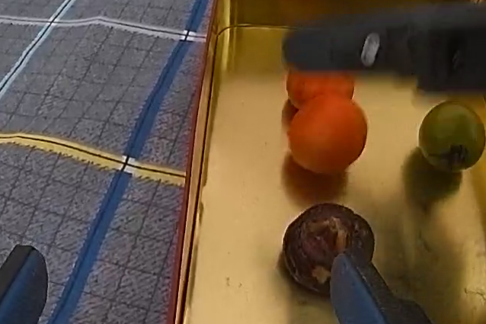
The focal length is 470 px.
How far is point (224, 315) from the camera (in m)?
0.187
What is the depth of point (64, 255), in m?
0.211
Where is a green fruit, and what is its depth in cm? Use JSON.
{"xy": [452, 132], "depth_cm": 20.4}
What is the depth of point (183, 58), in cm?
29.4
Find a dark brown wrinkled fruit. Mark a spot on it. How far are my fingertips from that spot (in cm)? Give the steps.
Where the fingertips would meet: at (185, 248), depth ≈ 13.1 cm
Dark brown wrinkled fruit: at (321, 232), depth ≈ 18.1 cm
Forward = object depth - fingertip depth = 18.1 - 13.1 = 5.0 cm
Right of the fingertips ≈ 5.5 cm
Down from the fingertips ≈ 0.8 cm
Total distance = √(forward² + right² + down²) = √(5.0² + 5.5² + 0.8²) = 7.5 cm
